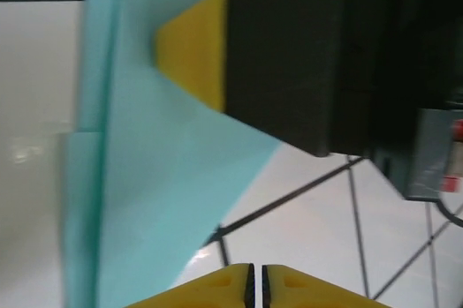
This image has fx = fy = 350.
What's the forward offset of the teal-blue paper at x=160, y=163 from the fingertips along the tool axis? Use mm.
50 millimeters or so.
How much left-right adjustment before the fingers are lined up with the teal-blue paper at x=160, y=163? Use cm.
4 centimeters to the left, approximately.
